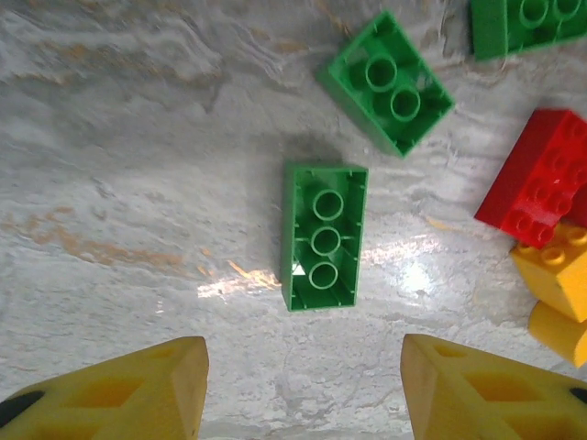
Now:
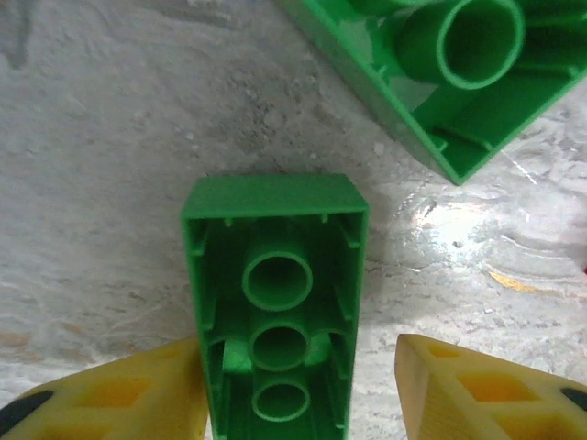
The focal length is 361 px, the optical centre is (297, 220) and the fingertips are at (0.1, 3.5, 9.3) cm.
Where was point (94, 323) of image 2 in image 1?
[218, 249]
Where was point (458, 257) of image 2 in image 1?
[408, 209]
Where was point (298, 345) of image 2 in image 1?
[334, 244]
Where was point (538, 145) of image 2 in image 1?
[440, 148]
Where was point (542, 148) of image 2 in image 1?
[442, 150]
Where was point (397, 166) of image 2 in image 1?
[375, 159]
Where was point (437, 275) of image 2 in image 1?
[398, 219]
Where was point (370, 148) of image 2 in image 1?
[362, 150]
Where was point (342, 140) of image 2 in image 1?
[349, 147]
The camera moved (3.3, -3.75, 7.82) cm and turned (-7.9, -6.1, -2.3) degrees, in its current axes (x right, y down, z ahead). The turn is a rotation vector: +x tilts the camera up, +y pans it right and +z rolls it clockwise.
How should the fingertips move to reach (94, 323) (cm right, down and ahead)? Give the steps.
Same point in image 1: (218, 249)
Lens distortion: small
Without the rotation = (218, 249) rotated by (7.9, 6.1, 2.3) degrees = (258, 197)
Shift in x = 258 − 94 = 164 px
Pixels from centre = 258 − 297 = -39 px
Depth = (focal length × move right − pixels from centre × move ahead) / shift = (361 × 3.3 − (-39) × 7.82) / 164 = (1191.3 − (-304.98)) / 164 = 1496.28 / 164 = 9.1 cm
Right of the camera = (x − centre x) × depth / focal length = (94 − 297) × 9.1 / 361 = -5.1 cm
Down from the camera = (y − centre y) × depth / focal length = (323 − 220) × 9.1 / 361 = 2.6 cm
From the fingertips = (right, down, depth) − fingertips = (-5.1, 2.6, 9.1) − (0.1, 3.5, 9.3) = (-5.2, -0.9, -0.2) cm
Between the fingers? no
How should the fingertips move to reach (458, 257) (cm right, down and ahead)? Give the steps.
Same point in image 1: (408, 209)
Lens distortion: small
Without the rotation = (408, 209) rotated by (7.9, 6.1, 2.3) degrees = (455, 163)
Shift in y = 163 − 257 = -94 px
Pixels from centre = 163 − 220 = -57 px
Depth = (focal length × move down − pixels from centre × move ahead) / shift = (361 × (-3.75) − (-57) × 7.82) / (-94) = (-1353.75 − (-445.74)) / (-94) = -908.01 / (-94) = 9.7 cm
Right of the camera = (x − centre x) × depth / focal length = (458 − 297) × 9.7 / 361 = 4.3 cm
Down from the camera = (y − centre y) × depth / focal length = (257 − 220) × 9.7 / 361 = 1.0 cm
From the fingertips = (right, down, depth) − fingertips = (4.3, 1.0, 9.7) − (0.1, 3.5, 9.3) = (4.2, -2.5, 0.4) cm
Between the fingers? no
